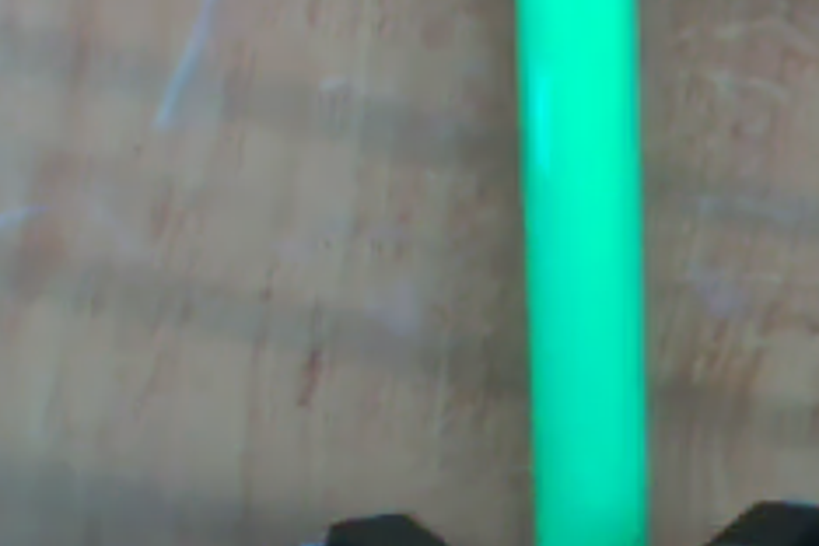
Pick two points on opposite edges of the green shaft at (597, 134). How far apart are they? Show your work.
Physical size: about 1.5 cm
Edges: (524, 137), (640, 133)
Size in pixels = sqrt((640 - 524)^2 + (137 - 133)^2) = 116 px
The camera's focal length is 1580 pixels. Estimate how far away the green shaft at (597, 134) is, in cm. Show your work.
Distance from the camera = focal length * physical size / size in pixels = 1580 * 1.5 / 116 = 20.4 cm
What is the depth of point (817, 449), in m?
0.301
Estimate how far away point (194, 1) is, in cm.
27.3
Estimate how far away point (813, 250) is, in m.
0.292
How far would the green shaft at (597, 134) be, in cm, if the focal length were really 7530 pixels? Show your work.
Distance from the camera = focal length * physical size / size in pixels = 7530 * 1.5 / 116 = 97.4 cm
